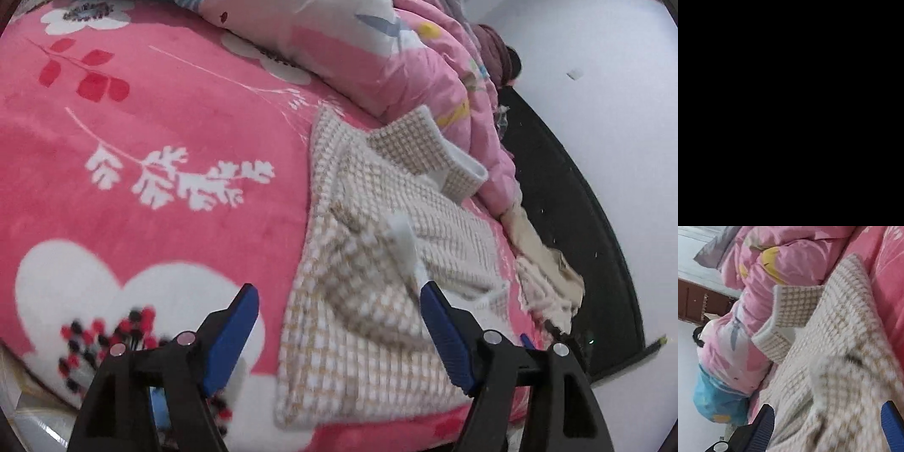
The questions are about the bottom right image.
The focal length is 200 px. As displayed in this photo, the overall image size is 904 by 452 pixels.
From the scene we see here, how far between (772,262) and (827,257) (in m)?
0.142

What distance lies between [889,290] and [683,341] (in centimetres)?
345.8

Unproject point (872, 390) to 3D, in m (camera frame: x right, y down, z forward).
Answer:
(0.061, 0.039, 0.143)

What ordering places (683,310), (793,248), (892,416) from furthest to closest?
(683,310) → (793,248) → (892,416)

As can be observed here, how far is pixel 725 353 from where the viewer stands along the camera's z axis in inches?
27.30

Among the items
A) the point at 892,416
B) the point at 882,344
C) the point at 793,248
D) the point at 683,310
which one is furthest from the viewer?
the point at 683,310

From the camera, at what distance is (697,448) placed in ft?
7.314

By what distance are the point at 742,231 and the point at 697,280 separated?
94.73 inches

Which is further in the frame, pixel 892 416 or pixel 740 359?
pixel 740 359

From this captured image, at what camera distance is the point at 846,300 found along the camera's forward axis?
23.7 cm

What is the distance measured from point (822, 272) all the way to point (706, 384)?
0.740 meters

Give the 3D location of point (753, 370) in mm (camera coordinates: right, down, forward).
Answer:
(-137, 111, 728)

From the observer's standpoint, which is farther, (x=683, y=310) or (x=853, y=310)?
(x=683, y=310)

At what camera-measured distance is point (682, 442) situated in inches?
86.33

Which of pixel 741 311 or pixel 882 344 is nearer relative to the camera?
pixel 882 344

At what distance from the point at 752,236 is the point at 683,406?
2694mm

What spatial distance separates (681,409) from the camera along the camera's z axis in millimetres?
2459

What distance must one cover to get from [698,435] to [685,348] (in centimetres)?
139.4

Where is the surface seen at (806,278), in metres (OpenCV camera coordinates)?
(0.034, -0.147, 0.487)

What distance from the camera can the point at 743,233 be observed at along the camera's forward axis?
0.662 metres

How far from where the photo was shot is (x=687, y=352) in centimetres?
301.8

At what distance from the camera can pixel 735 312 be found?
67.9 cm

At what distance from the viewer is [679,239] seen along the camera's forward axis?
2.234 m
